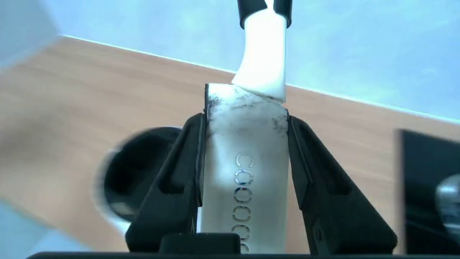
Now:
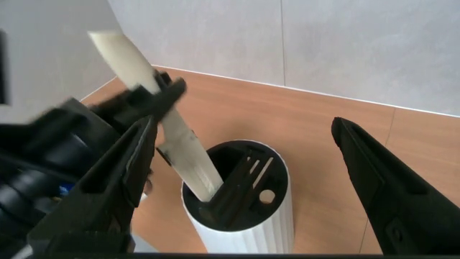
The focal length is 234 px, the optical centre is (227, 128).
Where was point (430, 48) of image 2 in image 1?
[350, 41]
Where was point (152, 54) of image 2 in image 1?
[80, 29]
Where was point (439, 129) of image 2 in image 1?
[356, 115]
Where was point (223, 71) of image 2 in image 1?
[162, 53]
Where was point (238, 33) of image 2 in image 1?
[176, 13]
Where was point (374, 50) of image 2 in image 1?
[305, 39]
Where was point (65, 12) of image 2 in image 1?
out of view
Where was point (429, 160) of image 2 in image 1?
[346, 143]
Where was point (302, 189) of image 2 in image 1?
hidden
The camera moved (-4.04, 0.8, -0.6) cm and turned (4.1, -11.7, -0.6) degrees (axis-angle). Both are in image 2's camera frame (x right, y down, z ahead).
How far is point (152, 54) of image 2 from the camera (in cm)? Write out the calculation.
Match in image 1: (80, 29)
Lens distortion: small
Corrected for the turn = (80, 29) rotated by (-4.1, 11.7, 0.6) degrees = (143, 55)
Disparity in x = 143 - 152 = -9 px, too small to triangulate
Depth ≈ 105.9 cm
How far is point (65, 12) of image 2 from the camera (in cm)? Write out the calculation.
Match in image 1: out of view, so can't triangulate
Depth ≈ 88.1 cm
